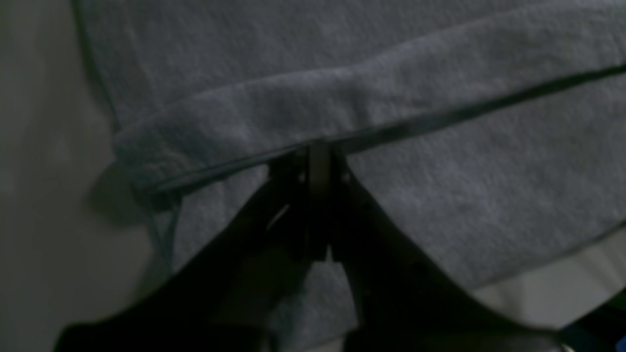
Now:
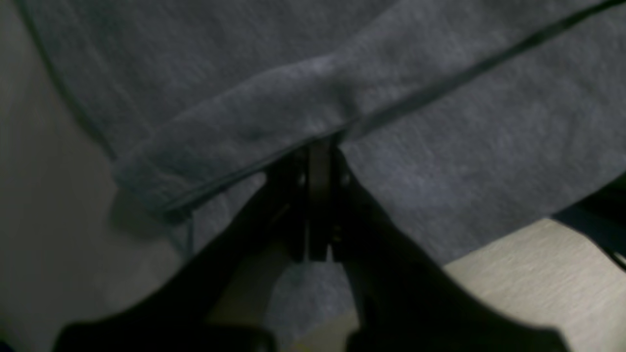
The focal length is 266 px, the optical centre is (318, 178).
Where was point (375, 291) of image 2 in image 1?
on the gripper
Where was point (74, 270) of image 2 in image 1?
[14, 336]
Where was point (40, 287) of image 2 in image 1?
out of view
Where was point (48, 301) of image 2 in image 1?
out of view
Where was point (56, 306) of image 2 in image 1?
out of view
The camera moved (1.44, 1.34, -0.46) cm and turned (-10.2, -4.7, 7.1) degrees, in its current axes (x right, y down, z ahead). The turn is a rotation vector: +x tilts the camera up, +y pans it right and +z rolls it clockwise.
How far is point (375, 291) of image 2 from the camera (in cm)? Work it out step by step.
In image 1: it moves with the camera, so can't triangulate
Estimated depth ≈ 6.9 cm
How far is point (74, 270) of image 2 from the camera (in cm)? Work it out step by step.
In image 1: (14, 336)
Lens distortion: too large to triangulate
Estimated depth ≈ 13.3 cm
